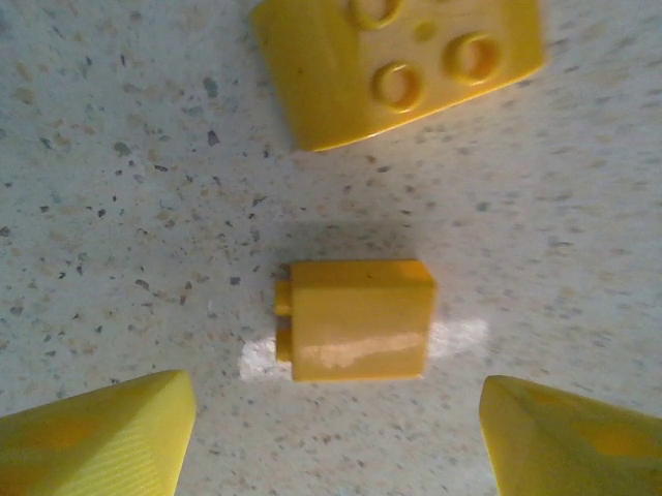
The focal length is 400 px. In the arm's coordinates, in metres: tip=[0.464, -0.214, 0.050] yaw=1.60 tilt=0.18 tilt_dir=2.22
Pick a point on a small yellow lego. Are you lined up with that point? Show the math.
Small yellow lego: at (359, 315)
Spot straight below the gripper: (327, 350)
Error right in the image ≈ 0.009 m
Error up in the image ≈ 0.011 m
Image right, in the arm's axes = (cos(yaw), sin(yaw)) = (cos(1.60), sin(1.60)) = (-0.029, 1.000)
Image up, in the arm's axes = (-sin(yaw), cos(yaw)) = (-1.000, -0.029)
Move = error right * image right + error up * image up = 0.009 * (-0.029, 1.000) + 0.011 * (-1.000, -0.029) = (-0.011, 0.009) m
Goal = tip + move = (0.464, -0.214) + (-0.011, 0.009) = (0.453, -0.205) m
Length of the move = sqrt((-0.011)^2 + 0.009^2) = 0.014 m
Lined up (within 0.02 m)? 0.014 < 0.02, so yes
